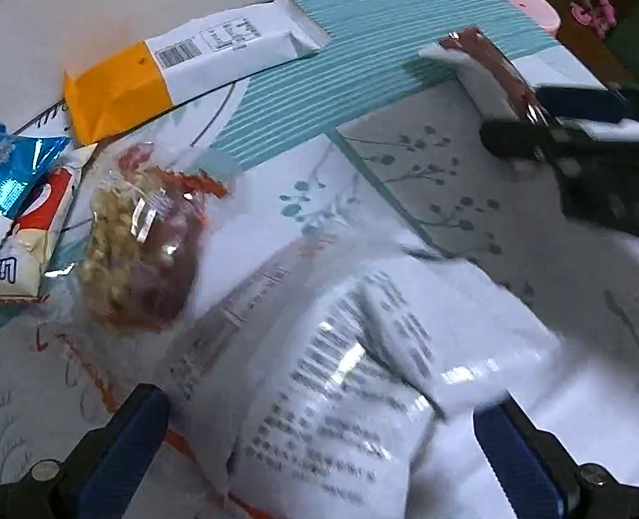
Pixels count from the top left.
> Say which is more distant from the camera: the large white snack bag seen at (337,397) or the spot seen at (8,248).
The spot seen at (8,248).
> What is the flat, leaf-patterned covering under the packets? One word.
Tablecloth
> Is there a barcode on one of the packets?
Yes, there is one.
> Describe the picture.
Several packets, including a large white bag with printed text near dark gripper jaws, lie on a white and teal tablecloth with a leafy pattern.
